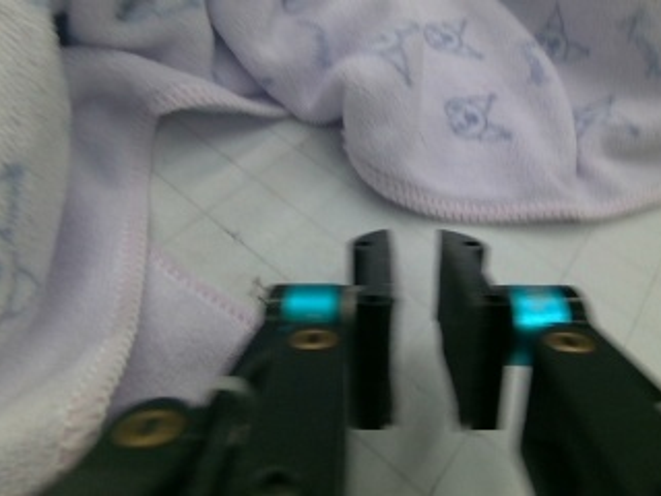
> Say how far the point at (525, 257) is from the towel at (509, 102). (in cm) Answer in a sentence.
The estimated distance from the towel at (509, 102) to the point at (525, 257) is 6cm.
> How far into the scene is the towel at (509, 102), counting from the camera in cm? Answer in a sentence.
From the lens, the towel at (509, 102) is about 16cm away.
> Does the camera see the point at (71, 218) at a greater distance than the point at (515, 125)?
No.
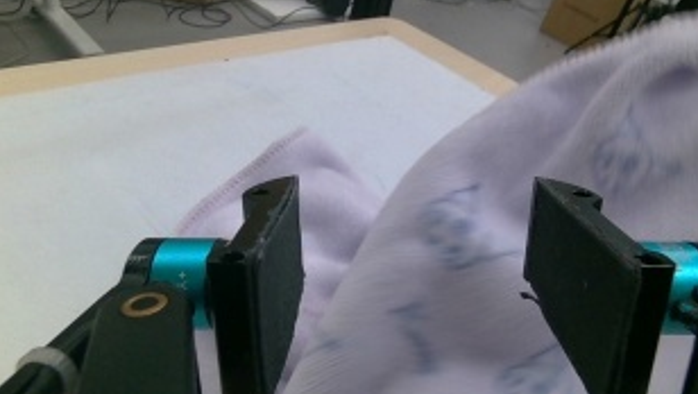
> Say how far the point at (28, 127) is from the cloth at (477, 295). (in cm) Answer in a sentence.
The estimated distance from the cloth at (477, 295) to the point at (28, 127) is 28cm.
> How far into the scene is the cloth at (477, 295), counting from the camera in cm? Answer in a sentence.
From the lens, the cloth at (477, 295) is about 13cm away.
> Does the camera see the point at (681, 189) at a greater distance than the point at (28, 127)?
No.
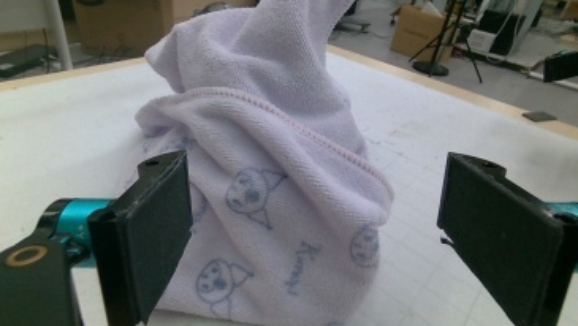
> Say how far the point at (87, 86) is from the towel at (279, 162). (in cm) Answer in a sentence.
The estimated distance from the towel at (279, 162) to the point at (87, 86) is 29cm.
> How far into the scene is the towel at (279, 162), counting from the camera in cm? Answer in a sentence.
From the lens, the towel at (279, 162) is about 15cm away.
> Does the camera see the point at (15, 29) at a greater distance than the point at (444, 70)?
No.
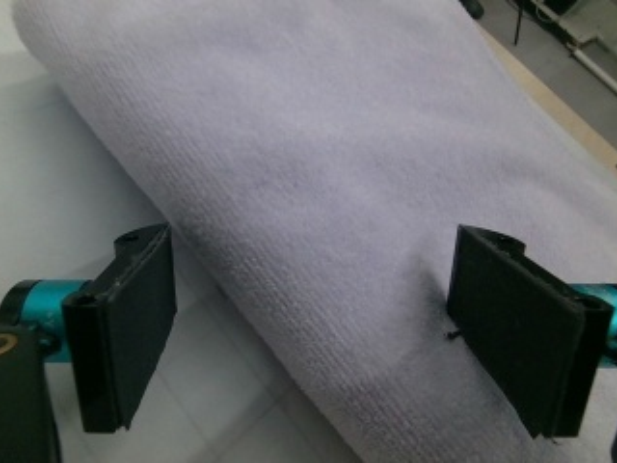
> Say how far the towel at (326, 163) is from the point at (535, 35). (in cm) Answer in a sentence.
The estimated distance from the point at (535, 35) to the towel at (326, 163) is 297cm.
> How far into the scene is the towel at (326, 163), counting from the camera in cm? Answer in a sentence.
From the lens, the towel at (326, 163) is about 10cm away.
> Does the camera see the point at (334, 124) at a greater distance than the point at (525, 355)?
Yes.
